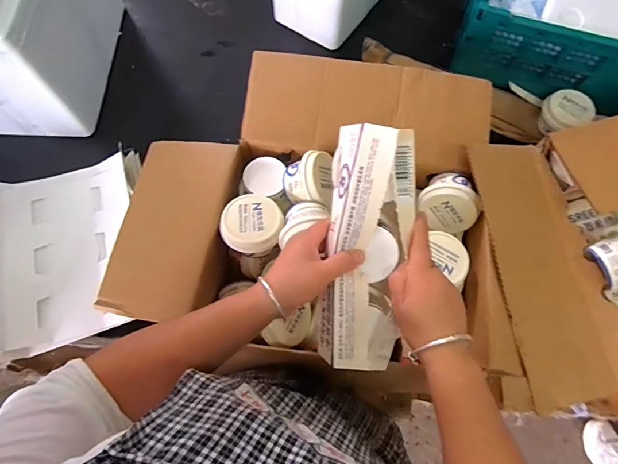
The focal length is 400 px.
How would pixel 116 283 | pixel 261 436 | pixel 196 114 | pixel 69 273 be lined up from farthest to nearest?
1. pixel 196 114
2. pixel 69 273
3. pixel 116 283
4. pixel 261 436

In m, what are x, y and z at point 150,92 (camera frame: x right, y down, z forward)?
(-0.299, -0.264, 0.748)

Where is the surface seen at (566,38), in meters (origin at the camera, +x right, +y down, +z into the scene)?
(0.420, -0.317, 0.647)

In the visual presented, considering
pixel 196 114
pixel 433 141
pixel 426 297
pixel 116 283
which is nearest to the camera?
pixel 426 297

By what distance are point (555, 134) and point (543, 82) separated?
19.1 cm

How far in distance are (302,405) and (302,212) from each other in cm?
24.3

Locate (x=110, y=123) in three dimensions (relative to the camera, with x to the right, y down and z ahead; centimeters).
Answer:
(-36.2, -19.8, 72.2)

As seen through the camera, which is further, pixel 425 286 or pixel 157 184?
pixel 157 184

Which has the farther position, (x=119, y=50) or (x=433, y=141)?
(x=119, y=50)

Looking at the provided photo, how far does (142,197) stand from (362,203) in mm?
325

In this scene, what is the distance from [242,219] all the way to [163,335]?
19.7 cm

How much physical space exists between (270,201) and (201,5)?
21.90 inches

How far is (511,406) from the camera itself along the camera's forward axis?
0.645 metres

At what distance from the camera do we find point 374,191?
1.378 feet

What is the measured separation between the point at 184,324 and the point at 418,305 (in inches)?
9.15

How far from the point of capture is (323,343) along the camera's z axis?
0.472m

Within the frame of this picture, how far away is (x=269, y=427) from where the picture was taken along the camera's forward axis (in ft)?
1.015

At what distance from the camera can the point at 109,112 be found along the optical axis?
0.742 metres

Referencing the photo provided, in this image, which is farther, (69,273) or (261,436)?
(69,273)

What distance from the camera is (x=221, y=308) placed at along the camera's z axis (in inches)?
15.72

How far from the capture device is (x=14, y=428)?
0.962ft

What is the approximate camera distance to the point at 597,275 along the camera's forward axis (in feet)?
1.845

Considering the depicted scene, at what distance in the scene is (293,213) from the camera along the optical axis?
21.39 inches
